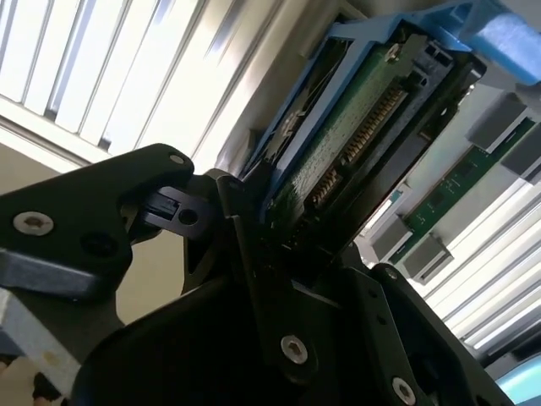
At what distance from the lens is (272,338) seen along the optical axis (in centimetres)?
6.6

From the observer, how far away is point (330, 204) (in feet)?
0.351

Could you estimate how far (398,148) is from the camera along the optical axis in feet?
0.322

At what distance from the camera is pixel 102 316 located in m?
0.065

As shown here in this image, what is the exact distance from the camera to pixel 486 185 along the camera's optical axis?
25.7cm

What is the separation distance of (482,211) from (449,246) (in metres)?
0.043

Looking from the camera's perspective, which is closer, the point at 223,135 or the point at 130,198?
the point at 130,198

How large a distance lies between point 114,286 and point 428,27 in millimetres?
107

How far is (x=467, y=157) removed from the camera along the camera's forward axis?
24.0cm

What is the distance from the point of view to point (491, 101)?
0.742 feet

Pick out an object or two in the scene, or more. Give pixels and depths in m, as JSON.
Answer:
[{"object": "disk", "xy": [355, 127], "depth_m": 0.104}]

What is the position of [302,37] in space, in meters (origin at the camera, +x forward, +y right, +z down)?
(0.215, 0.021, -0.105)

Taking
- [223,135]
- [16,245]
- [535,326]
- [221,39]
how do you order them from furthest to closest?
[535,326], [223,135], [221,39], [16,245]

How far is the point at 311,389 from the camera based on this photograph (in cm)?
6.6

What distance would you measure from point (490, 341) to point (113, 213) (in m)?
0.422

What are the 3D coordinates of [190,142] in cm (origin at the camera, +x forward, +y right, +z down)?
(25.6, -6.0, -4.5)

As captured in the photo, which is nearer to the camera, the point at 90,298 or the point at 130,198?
the point at 90,298

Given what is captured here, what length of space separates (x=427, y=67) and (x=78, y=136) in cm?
25.4
